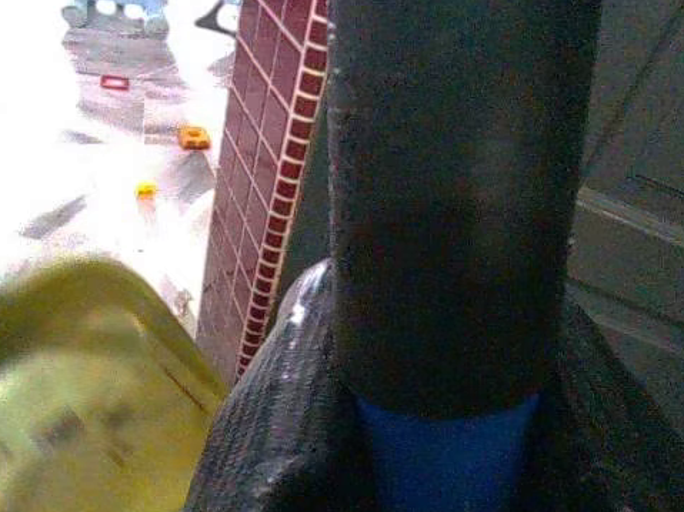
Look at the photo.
The camera sees the point at [614, 164] at a depth of 16.3 inches.
The point at [154, 437] is more remote from the camera than the point at [673, 164] by 5.9 inches.
Along the camera's viewing axis, the point at [619, 164] is 16.3 inches out.
distance from the point at [614, 164] to the point at [619, 164] is roughly 0.1 inches
